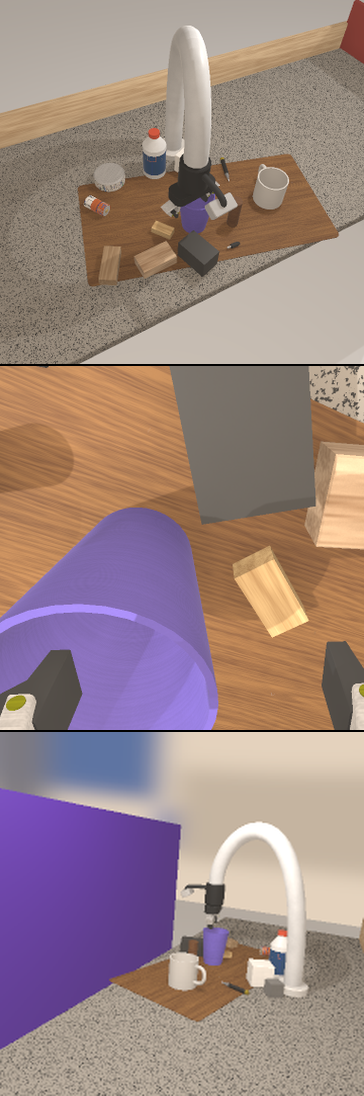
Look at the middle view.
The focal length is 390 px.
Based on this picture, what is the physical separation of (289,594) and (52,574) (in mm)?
139

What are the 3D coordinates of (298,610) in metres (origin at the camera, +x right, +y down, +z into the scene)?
(0.073, 0.039, 0.238)

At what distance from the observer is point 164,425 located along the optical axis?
0.209 m

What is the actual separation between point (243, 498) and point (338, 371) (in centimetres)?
9.1

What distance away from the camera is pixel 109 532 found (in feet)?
0.624

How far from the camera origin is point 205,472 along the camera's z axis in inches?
6.42

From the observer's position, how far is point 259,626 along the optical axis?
0.876ft

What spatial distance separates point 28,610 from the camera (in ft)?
0.414

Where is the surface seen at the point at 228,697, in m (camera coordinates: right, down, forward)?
(0.036, 0.115, 0.299)

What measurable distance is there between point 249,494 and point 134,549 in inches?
2.15

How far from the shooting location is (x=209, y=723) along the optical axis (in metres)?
0.147

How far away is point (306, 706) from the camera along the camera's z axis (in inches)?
11.86

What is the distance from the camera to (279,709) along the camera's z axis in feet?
0.997

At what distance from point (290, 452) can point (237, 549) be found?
0.094 metres

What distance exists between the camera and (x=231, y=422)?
0.502ft

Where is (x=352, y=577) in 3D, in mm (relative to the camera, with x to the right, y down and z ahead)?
(112, 20, 245)
